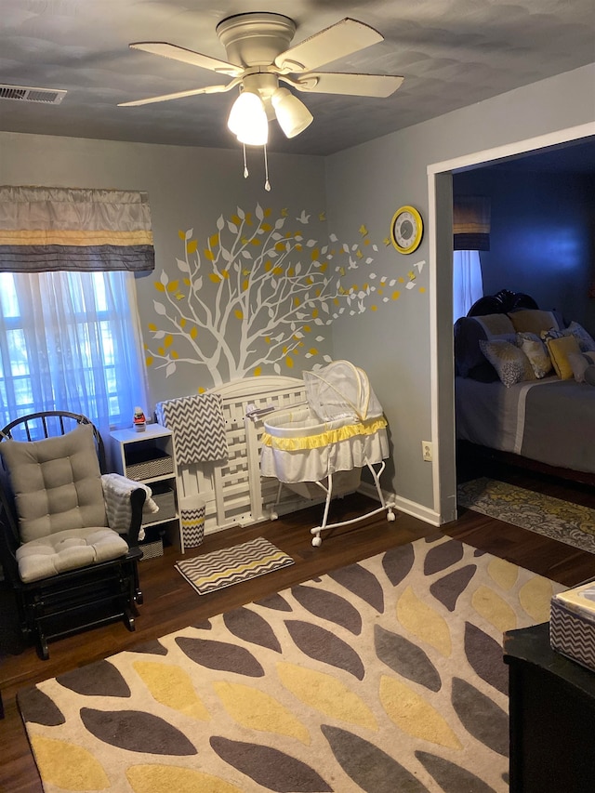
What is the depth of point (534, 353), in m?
5.066
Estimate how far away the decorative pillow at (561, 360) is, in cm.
498.8
